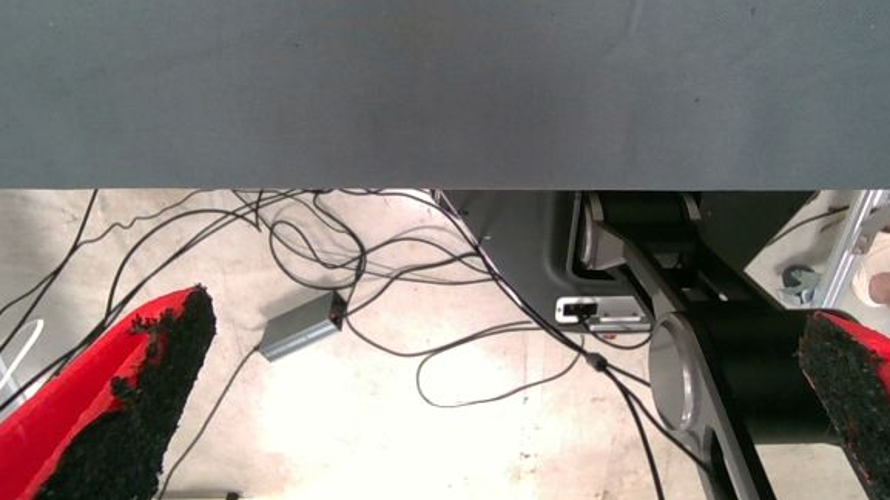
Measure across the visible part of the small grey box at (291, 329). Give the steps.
Real size ≈ 23.5 cm
Endpoints: (259, 345), (345, 305)
Size in pixels = √((345 − 259)² + (345 − 305)²) = 95 px
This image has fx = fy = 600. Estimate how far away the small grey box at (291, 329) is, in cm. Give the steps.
Depth = focal length × real size / size in pixels = 600 × 23.5 / 95 = 148.4 cm
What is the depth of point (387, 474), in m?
1.82
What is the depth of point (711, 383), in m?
0.50
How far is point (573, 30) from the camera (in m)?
0.22
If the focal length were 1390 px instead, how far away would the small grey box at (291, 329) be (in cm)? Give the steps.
Depth = focal length × real size / size in pixels = 1390 × 23.5 / 95 = 343.8 cm
